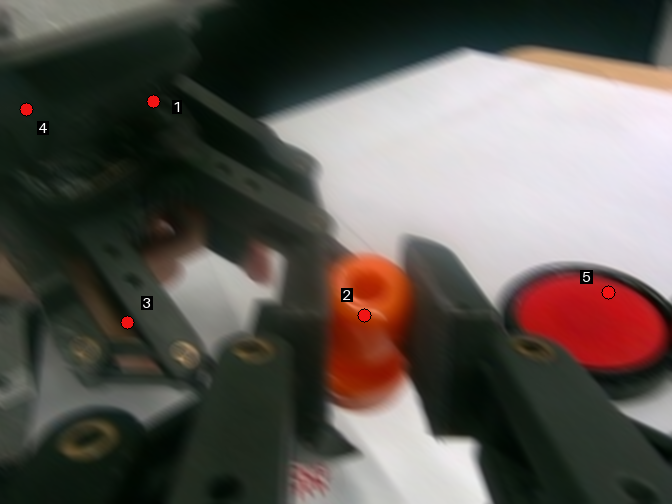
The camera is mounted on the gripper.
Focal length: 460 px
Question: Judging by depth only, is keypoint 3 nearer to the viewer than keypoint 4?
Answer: no

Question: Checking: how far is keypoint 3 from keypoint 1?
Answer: 2.3 inches

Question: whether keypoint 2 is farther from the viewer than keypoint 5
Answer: no

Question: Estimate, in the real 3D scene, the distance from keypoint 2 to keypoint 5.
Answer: 6.5 inches

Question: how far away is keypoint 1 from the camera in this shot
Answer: 4.7 inches

